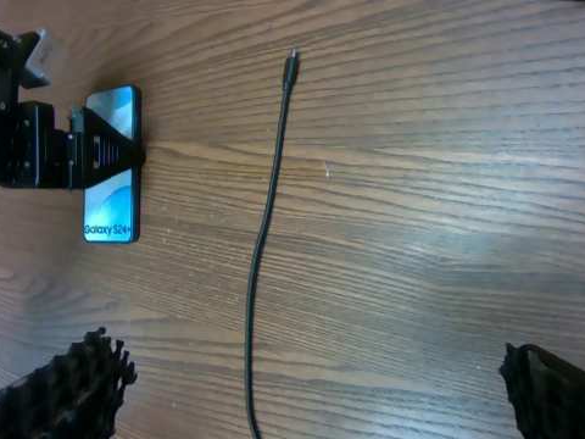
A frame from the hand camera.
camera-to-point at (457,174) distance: 26 centimetres
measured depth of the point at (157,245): 39 centimetres
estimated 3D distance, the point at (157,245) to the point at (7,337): 28 centimetres
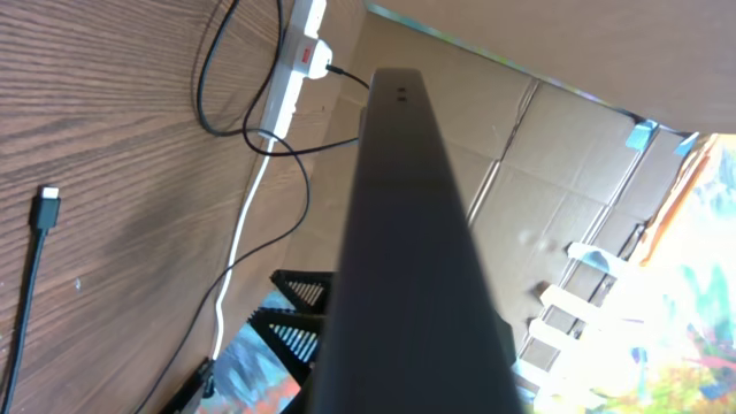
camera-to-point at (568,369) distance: 110 centimetres
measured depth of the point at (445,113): 94 centimetres
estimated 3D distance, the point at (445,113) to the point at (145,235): 76 centimetres
